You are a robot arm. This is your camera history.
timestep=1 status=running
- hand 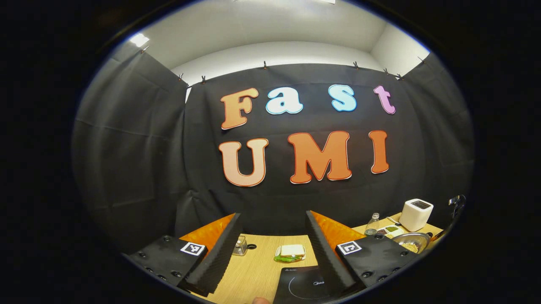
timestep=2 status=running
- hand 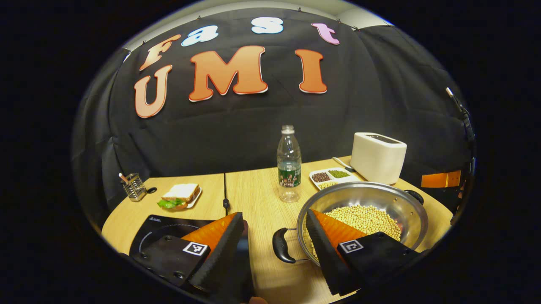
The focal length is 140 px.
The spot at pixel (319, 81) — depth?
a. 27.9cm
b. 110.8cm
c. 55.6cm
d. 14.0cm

c. 55.6cm

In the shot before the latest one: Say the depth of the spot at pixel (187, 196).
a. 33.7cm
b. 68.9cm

b. 68.9cm

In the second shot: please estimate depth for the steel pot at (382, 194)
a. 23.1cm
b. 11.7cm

a. 23.1cm

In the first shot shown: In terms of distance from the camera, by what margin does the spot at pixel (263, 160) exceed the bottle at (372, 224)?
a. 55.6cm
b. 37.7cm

b. 37.7cm

